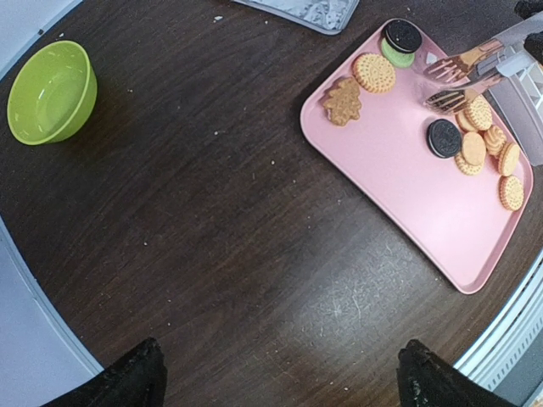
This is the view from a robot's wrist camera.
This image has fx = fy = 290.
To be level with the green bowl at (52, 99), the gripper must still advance 0.205 metres.
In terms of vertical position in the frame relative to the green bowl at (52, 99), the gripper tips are further down.
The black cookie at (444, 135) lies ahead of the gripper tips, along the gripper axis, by 0.231 metres.
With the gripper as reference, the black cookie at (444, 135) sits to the right.
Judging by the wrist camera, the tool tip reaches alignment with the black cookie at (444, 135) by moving up.
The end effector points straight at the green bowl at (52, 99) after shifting 0.263 metres left and 0.106 metres up.
